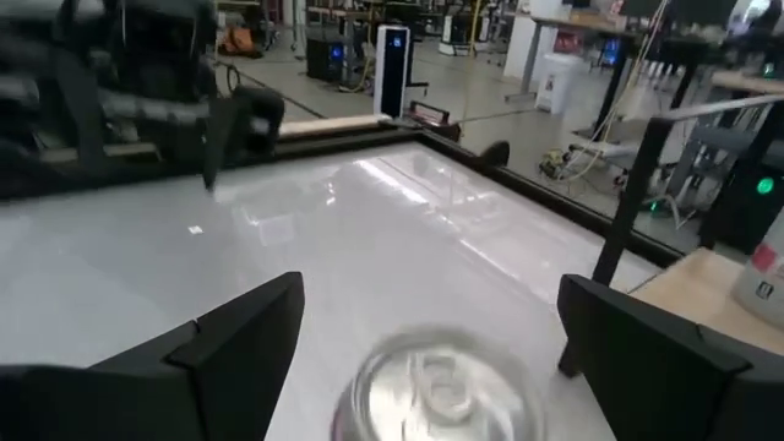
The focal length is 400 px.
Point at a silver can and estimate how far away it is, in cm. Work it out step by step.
Position in the image: (439, 387)
Edge pixels: (349, 384), (532, 384)
Size in pixels = 532 - 349 = 183 px
Actual size: about 12.3 cm
Depth = focal length * actual size / size in pixels = 400 * 12.3 / 183 = 26.9 cm
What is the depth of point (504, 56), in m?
4.375
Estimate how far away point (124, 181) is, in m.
0.458
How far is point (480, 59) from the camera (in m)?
4.488
